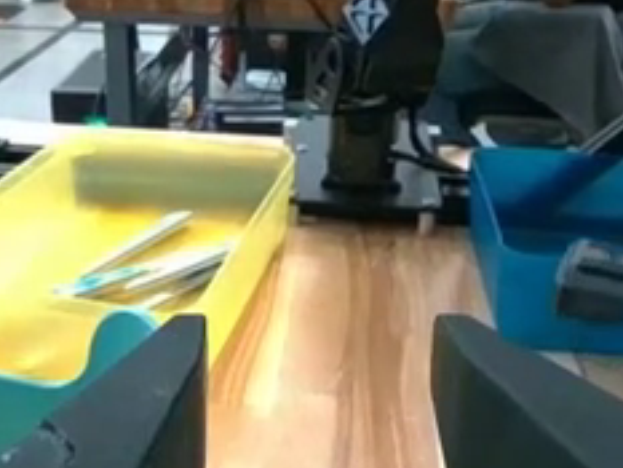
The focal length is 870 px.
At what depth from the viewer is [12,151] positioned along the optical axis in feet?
2.532

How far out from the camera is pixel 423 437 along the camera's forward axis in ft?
1.521

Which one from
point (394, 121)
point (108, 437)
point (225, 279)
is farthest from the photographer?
point (394, 121)

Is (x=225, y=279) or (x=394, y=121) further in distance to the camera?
(x=394, y=121)

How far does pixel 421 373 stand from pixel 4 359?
239 mm

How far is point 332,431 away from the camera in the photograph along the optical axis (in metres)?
0.462

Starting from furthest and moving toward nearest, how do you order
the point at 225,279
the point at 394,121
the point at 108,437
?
1. the point at 394,121
2. the point at 225,279
3. the point at 108,437

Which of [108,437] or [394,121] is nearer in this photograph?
[108,437]

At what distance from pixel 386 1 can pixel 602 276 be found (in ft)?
1.027

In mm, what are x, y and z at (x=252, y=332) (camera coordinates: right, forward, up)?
(-38, 547, -62)

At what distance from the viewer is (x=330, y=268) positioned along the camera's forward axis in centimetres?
63.2

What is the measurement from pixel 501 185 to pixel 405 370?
222 millimetres

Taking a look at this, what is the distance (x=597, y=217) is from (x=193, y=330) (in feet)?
2.089

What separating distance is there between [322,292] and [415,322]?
0.068 metres

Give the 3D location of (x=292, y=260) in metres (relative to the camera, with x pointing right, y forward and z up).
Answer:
(-0.015, 0.638, -0.019)

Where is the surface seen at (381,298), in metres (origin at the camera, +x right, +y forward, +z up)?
(0.046, 0.594, -0.043)

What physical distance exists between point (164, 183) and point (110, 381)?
0.637 metres

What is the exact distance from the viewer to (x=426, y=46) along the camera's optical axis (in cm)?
64.3

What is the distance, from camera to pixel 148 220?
2.263 feet

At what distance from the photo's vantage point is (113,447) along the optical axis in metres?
0.069

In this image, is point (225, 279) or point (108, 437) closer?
point (108, 437)

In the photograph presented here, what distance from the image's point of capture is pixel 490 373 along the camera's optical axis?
0.089m

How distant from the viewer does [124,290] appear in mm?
572
